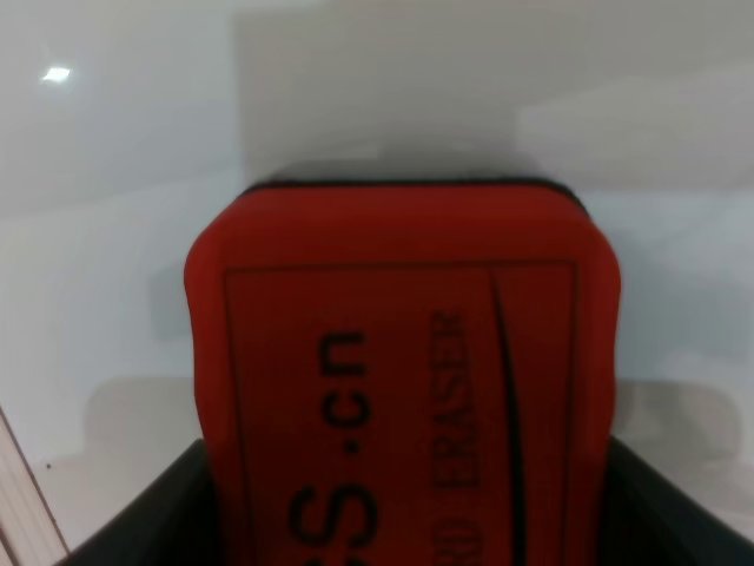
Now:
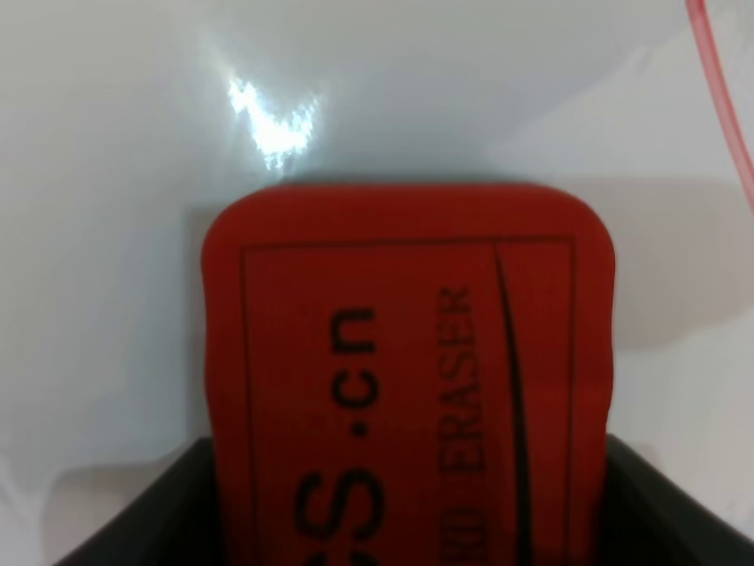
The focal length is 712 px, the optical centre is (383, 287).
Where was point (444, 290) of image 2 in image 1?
moved
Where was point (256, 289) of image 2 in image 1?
moved
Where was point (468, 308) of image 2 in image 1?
moved
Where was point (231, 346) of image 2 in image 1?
moved
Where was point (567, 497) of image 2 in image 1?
moved
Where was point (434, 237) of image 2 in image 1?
moved
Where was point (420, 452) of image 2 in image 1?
moved
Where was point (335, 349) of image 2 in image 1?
moved
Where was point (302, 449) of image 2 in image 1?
moved
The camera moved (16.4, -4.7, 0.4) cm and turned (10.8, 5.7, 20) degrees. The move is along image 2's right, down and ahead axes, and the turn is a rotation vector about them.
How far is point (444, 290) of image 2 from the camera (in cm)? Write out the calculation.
Match in image 1: it moved, so can't triangulate
Depth by eye ≈ 9.2 cm
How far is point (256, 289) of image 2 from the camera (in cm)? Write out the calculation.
Match in image 1: it moved, so can't triangulate
Depth by eye ≈ 9.2 cm
